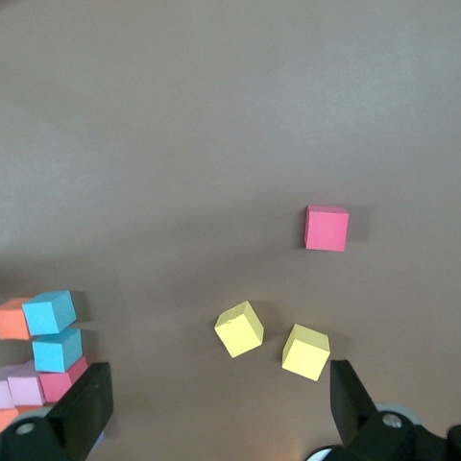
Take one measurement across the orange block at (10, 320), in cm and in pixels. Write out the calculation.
True size ≈ 7.1 cm
Opposite edges: (10, 300), (11, 338)
Size in pixels = √((11 - 10)² + (338 - 300)²) = 38 px
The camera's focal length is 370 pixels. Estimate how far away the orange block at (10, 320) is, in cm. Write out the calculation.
Distance = focal length · true size / size in pixels = 370 · 7.1 / 38 = 69.1 cm
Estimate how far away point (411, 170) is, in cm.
59.1
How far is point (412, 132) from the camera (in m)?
0.579
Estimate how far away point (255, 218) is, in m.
0.639
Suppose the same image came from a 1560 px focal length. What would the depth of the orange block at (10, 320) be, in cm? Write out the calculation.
Distance = focal length · true size / size in pixels = 1560 · 7.1 / 38 = 291.5 cm
